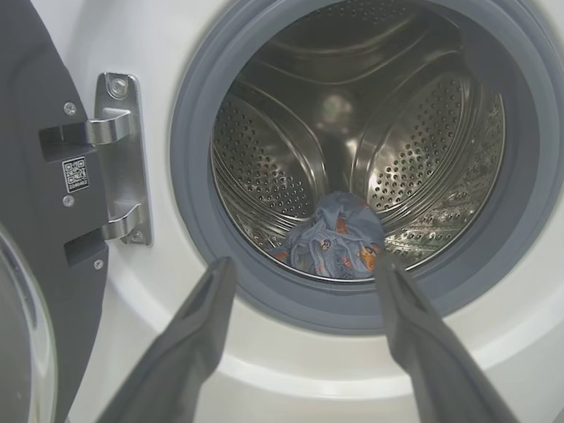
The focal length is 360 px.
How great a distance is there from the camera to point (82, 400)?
392 mm

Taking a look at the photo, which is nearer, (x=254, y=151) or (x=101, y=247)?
(x=101, y=247)

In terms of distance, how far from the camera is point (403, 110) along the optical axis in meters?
0.549

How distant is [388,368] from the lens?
37.9 cm

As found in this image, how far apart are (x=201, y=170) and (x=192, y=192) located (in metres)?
0.021

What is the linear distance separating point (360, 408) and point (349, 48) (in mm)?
473

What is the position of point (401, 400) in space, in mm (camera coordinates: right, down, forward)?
(130, 205, 376)

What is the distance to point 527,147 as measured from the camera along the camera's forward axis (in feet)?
0.893

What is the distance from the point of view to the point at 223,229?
0.316 meters

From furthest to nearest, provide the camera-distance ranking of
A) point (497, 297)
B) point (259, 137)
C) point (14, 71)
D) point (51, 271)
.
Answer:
point (259, 137), point (497, 297), point (51, 271), point (14, 71)

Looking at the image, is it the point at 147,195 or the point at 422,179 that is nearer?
the point at 147,195

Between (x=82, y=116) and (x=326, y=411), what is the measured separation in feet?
1.199

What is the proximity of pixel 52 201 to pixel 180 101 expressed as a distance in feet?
0.331

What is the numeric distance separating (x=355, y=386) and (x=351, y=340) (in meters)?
0.060

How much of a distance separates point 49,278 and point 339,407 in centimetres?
31.0

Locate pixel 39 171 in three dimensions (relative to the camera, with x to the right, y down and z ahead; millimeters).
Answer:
(-129, -21, 198)

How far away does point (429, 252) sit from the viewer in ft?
1.275

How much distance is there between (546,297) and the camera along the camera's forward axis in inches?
12.77

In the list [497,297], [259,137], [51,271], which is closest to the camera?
[51,271]

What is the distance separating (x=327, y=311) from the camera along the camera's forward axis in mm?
350

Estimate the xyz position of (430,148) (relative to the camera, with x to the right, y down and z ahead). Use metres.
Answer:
(0.251, -0.105, 0.573)

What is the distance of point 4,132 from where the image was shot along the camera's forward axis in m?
0.175

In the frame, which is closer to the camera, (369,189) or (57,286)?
(57,286)
